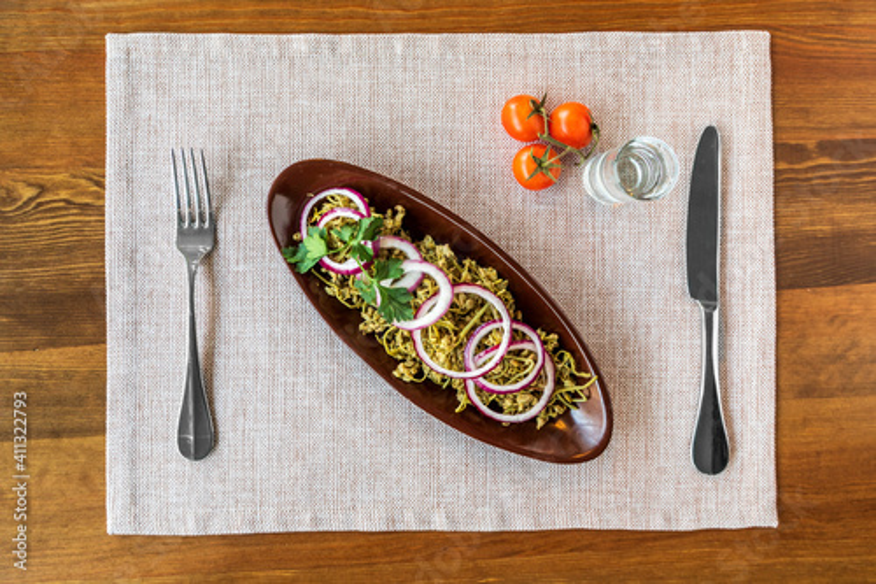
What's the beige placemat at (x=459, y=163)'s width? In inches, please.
18.0 in.

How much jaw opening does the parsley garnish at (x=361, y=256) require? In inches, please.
1.7 in.

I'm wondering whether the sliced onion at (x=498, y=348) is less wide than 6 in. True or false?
True.

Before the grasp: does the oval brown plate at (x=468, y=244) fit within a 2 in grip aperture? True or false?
False.

